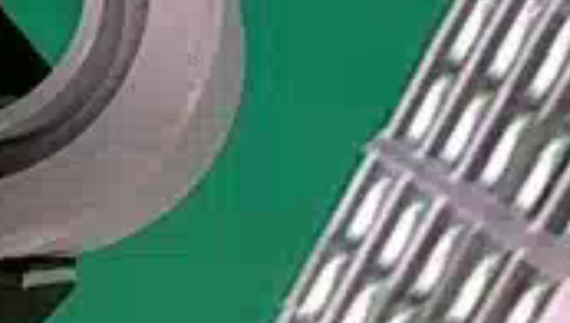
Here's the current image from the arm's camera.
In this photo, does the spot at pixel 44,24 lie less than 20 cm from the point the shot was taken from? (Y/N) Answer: N
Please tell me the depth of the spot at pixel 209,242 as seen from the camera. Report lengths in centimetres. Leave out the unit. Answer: 57.3
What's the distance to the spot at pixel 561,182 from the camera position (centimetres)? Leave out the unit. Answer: 50.2
